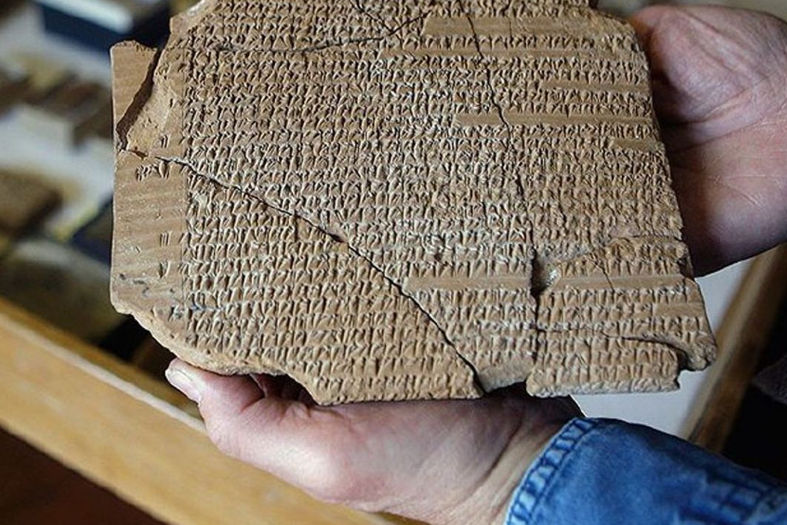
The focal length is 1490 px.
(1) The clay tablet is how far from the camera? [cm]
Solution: 53.2cm.
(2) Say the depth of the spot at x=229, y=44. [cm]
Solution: 56.0cm.
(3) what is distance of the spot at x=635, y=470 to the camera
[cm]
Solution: 50.7cm.
